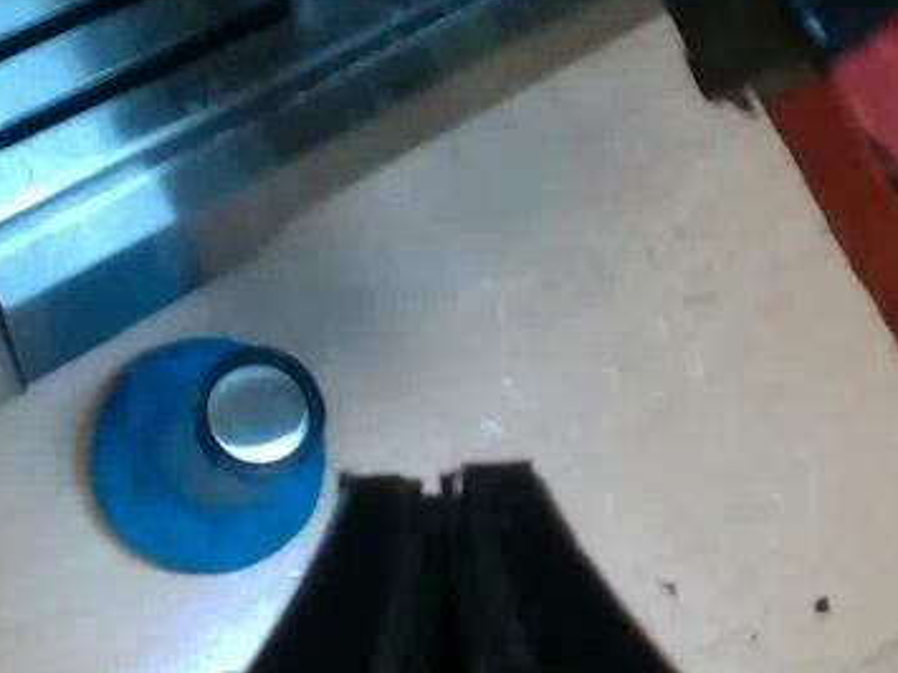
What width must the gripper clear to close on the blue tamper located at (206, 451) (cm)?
5.1 cm
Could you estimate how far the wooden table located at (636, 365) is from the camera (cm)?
36.9 cm
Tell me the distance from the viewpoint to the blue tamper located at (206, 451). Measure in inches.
10.6 in
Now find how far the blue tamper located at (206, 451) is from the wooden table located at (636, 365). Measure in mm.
136 mm
